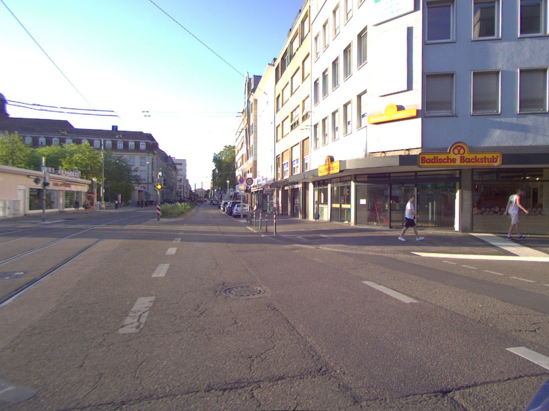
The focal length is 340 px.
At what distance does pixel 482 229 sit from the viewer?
45.7ft

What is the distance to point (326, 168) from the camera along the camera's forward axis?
1721cm

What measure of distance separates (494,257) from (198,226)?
15.0 m

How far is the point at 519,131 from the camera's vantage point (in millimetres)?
13517

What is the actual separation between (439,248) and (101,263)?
9.53m

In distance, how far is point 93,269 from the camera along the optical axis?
25.1ft

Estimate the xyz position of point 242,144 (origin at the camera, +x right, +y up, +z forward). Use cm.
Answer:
(-644, 1183, 6867)

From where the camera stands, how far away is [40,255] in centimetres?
953

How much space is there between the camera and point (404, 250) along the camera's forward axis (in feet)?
34.0

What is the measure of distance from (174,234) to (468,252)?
11.4 meters

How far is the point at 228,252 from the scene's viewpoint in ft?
32.9

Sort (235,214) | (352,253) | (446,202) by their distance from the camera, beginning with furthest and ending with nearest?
(235,214) → (446,202) → (352,253)

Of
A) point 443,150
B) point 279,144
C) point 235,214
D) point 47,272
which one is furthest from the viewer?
point 279,144

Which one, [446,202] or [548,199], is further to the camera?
[446,202]

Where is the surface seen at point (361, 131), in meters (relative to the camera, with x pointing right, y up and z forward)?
(4.43, 3.64, 17.11)

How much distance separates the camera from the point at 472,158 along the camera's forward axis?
1237 centimetres

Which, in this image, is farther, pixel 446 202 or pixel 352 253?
pixel 446 202

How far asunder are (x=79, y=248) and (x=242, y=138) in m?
58.4

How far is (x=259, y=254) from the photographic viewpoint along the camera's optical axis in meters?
9.49

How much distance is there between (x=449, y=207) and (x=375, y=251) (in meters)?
10.8

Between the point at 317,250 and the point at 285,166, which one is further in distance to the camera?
the point at 285,166

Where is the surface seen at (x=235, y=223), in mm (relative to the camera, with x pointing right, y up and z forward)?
(-2571, -1178, 22956)

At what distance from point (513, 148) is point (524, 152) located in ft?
5.85
